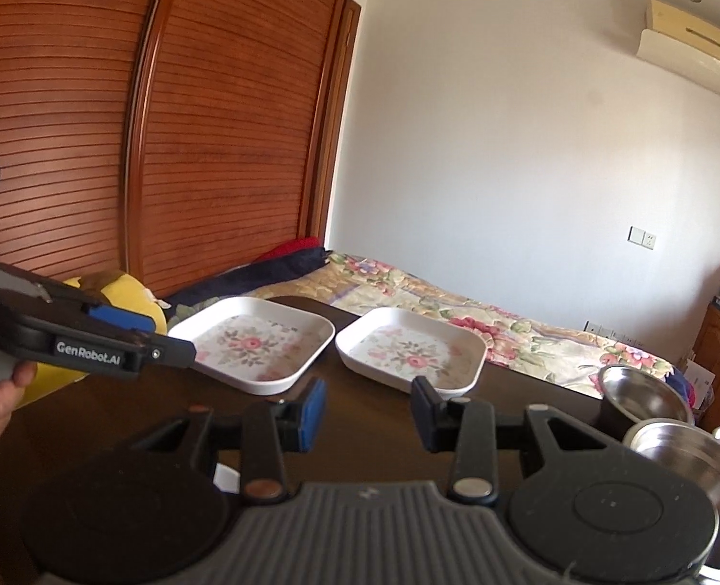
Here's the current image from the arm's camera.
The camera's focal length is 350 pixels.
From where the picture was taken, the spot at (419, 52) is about 1.80 m away.
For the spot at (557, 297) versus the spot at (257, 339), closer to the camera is the spot at (257, 339).
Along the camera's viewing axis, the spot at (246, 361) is 0.33 m out.
